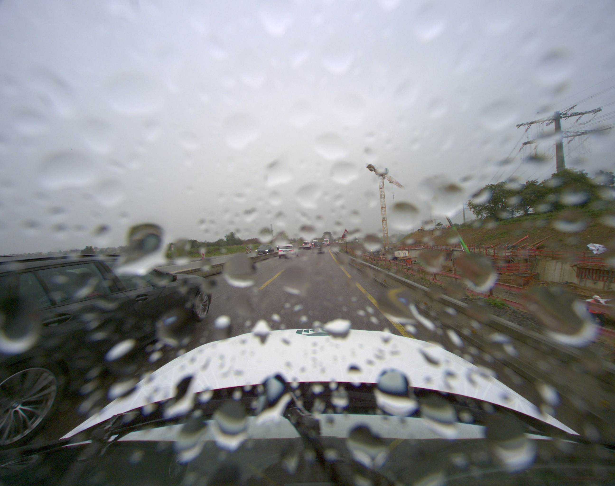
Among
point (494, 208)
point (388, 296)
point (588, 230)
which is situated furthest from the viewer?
point (494, 208)

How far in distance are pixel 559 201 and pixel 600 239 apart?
40.0 metres

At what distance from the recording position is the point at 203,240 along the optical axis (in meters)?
25.6

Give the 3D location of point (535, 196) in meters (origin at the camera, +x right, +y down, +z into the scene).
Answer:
(59.38, -11.77, 61.01)

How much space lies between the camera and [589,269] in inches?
1032

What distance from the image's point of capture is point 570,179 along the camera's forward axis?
6283 cm

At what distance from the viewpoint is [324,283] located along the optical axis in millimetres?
8655

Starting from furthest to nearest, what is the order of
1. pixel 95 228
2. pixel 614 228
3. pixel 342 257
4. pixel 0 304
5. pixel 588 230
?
pixel 588 230 → pixel 614 228 → pixel 342 257 → pixel 95 228 → pixel 0 304

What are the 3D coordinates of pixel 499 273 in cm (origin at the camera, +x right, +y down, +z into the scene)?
(2715, 453, 3327)

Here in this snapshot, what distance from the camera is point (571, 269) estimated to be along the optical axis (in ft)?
92.3

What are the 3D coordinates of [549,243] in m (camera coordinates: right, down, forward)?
(36.70, 0.24, 35.48)

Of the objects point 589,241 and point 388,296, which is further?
point 589,241

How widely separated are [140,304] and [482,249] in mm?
54550

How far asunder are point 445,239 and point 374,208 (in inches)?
2438

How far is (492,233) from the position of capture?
52772 millimetres

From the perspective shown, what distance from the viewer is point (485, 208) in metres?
77.9

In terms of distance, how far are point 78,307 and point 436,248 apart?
74.5 metres

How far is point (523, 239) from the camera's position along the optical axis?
41.5m

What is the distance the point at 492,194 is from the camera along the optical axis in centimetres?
7597

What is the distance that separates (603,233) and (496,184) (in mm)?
54580

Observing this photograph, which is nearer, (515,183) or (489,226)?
(489,226)

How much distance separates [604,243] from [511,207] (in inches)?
2083

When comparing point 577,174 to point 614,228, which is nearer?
point 614,228
